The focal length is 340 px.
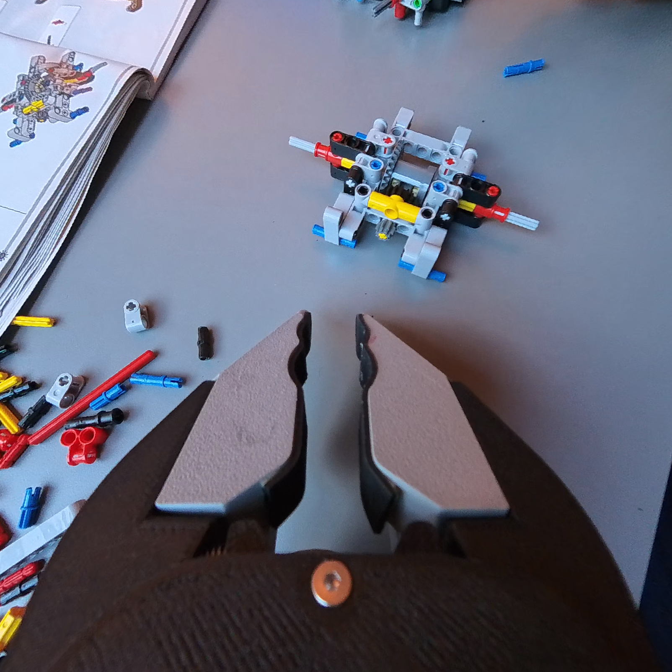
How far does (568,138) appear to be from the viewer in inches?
7.94

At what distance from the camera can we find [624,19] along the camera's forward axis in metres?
0.23

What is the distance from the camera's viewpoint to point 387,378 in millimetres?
95

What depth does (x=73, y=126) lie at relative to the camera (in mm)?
199

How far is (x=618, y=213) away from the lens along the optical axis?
18.3 cm

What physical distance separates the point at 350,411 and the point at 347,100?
0.19 metres

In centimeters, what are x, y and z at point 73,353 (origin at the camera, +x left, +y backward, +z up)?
(13.0, -16.6, -0.9)

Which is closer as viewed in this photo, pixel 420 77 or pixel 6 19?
pixel 420 77

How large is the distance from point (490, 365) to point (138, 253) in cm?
19.1

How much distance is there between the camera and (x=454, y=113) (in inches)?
8.34

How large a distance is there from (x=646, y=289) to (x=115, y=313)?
26.6 cm

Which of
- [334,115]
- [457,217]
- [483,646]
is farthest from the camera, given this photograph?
[334,115]

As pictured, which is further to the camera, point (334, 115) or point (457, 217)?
point (334, 115)

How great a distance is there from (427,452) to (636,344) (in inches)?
5.86

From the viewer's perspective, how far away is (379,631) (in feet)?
0.14

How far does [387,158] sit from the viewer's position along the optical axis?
0.561ft

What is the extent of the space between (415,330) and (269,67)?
0.676 feet

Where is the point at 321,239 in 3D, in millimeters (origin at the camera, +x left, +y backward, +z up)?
(8, -184, 52)

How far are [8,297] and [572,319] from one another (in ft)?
0.93

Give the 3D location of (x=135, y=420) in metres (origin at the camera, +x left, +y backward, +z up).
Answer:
(0.093, -0.154, -0.040)

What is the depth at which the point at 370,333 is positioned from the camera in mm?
117

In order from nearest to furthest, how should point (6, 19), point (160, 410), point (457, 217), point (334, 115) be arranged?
point (160, 410) → point (457, 217) → point (334, 115) → point (6, 19)

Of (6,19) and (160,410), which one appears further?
(6,19)
